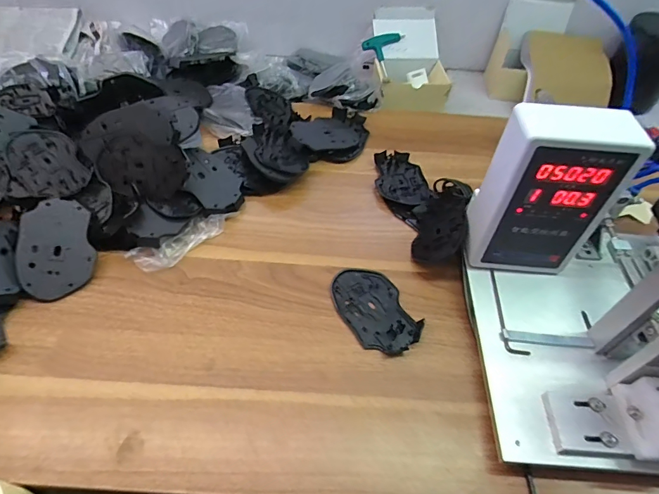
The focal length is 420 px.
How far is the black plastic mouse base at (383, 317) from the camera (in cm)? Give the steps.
Endpoints: (341, 271), (407, 350)
True size ≈ 11.4 cm
Apparent size = √((407 − 341)² + (350 − 271)²) = 103 px
Depth = focal length × true size ÷ apparent size = 420 × 11.4 ÷ 103 = 46.5 cm
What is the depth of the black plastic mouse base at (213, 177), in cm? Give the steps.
Endpoints: (185, 151), (241, 204)
True size ≈ 10.3 cm
Apparent size = √((241 − 185)² + (204 − 151)²) = 77 px
Depth = focal length × true size ÷ apparent size = 420 × 10.3 ÷ 77 = 56.2 cm
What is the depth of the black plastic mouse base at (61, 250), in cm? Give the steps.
Endpoints: (55, 198), (55, 300)
True size ≈ 11.3 cm
Apparent size = 300 − 198 = 102 px
Depth = focal length × true size ÷ apparent size = 420 × 11.3 ÷ 102 = 46.5 cm
